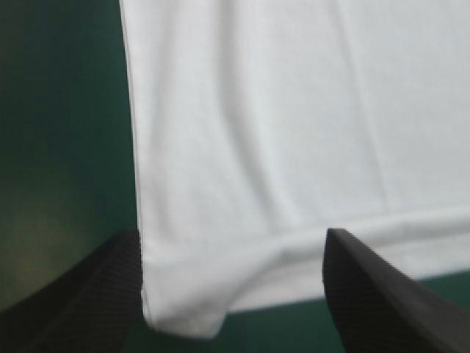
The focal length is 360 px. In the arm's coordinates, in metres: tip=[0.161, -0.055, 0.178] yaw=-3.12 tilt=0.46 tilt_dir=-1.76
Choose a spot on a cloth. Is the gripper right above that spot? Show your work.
Cloth: at (291, 119)
Spot straight below the gripper: (218, 225)
Error right in the image ≈ 0.048 m
Error up in the image ≈ 0.065 m
Image right, in the arm's axes = (cos(yaw), sin(yaw)) = (cos(-3.12), sin(-3.12)) = (-1.000, -0.022)
Image up, in the arm's axes = (-sin(yaw), cos(yaw)) = (0.022, -1.000)
Move = error right × image right + error up × image up = 0.048 × (-1.000, -0.022) + 0.065 × (0.022, -1.000) = (-0.047, -0.066) m
Target = tip + move = (0.161, -0.055) + (-0.047, -0.066) = (0.114, -0.121) m
Length of the move = √((-0.047)² + (-0.066)²) = 0.081 m
Lined up (within 0.02 m)? 0.081 ≥ 0.02, so no
